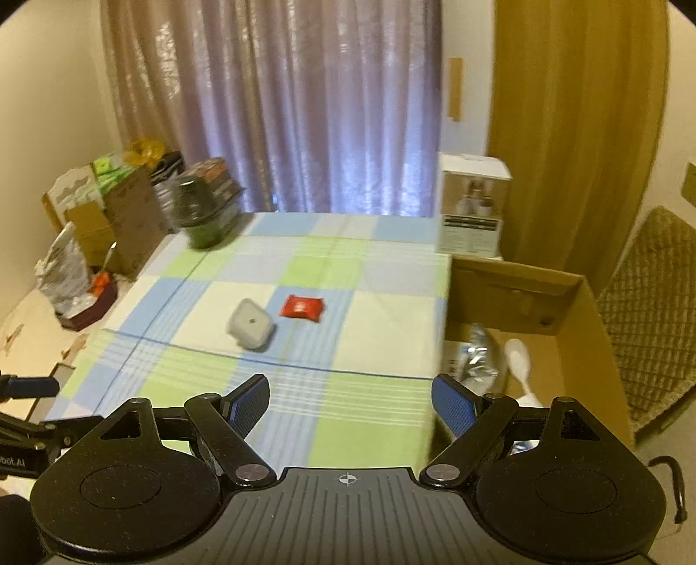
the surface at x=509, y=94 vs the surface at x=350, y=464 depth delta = 17.3 centimetres.
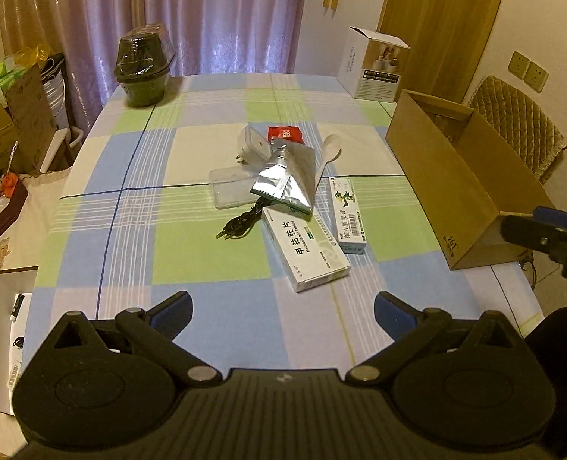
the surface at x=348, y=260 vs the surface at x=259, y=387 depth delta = 27.9 centimetres.
